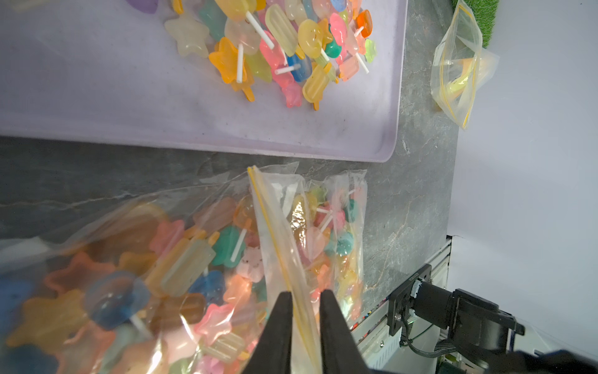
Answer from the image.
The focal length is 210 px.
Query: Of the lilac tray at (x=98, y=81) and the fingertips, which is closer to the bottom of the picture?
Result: the fingertips
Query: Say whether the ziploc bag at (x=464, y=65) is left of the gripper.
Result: nope
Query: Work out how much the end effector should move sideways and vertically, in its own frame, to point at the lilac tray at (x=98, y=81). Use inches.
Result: left by 3.5in / up by 3.3in
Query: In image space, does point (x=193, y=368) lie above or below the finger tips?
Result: below
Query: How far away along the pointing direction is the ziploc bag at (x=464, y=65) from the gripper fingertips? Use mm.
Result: 305mm
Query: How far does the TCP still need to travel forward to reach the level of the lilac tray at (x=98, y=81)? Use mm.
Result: 38mm
